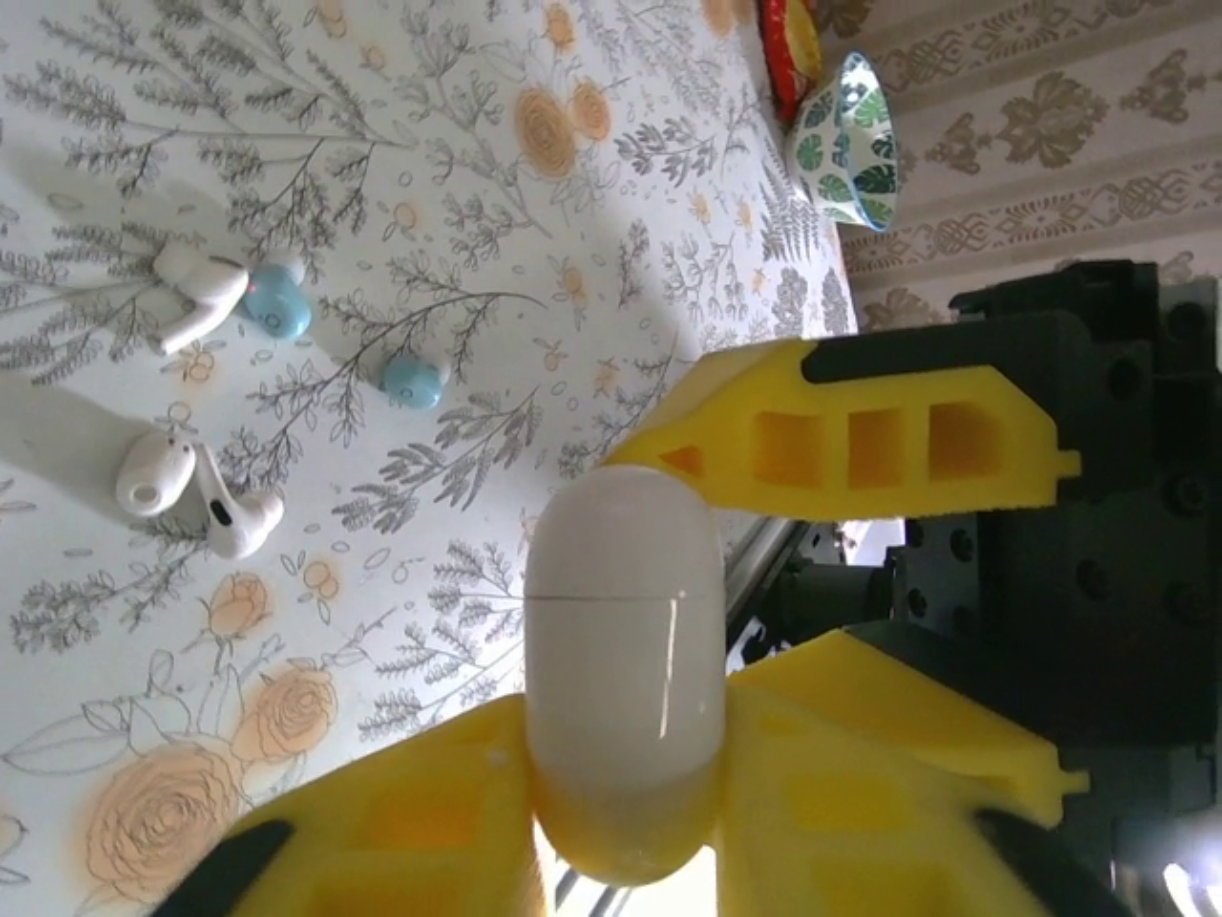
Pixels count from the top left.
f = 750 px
Set the gripper width for the tiny glossy teal-blue earbud near (413, 383): how wide is it? Report lengths in mm. Roughly is fine. Answer in JSON.
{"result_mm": 20}
